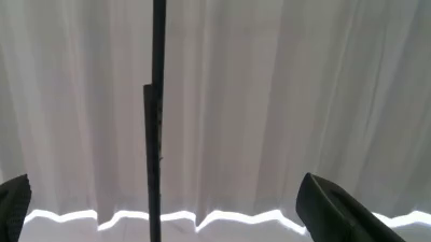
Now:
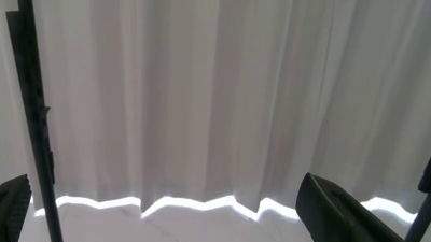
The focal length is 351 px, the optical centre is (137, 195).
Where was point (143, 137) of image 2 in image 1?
[201, 159]
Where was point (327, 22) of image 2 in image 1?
[380, 54]
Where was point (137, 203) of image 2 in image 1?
[190, 217]
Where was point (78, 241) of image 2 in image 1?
out of view
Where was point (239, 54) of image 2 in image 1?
[295, 84]
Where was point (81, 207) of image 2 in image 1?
[138, 221]
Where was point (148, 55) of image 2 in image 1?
[209, 86]
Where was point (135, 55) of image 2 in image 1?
[197, 86]
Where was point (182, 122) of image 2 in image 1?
[237, 145]
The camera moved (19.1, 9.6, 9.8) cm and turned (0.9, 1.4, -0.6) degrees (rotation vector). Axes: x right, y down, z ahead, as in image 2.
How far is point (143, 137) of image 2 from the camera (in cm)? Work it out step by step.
Same point in image 1: (201, 159)
Lens distortion: small
With the camera's turn undone = (201, 159) rotated by (-0.9, -1.4, 0.6) degrees = (192, 165)
Parallax in x = 192 − 143 = 49 px
Pixels from centre = 192 − 137 = 55 px
Depth = (focal length × move right − pixels from centre × move ahead) ÷ parallax = (351 × 19.1 − 55 × 9.8) ÷ 49 = (6704.1 − 539) ÷ 49 = 6165.1 ÷ 49 = 125.8 cm
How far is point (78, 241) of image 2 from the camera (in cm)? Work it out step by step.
Same point in image 1: out of view, so can't triangulate
Estimated depth ≈ 123.8 cm
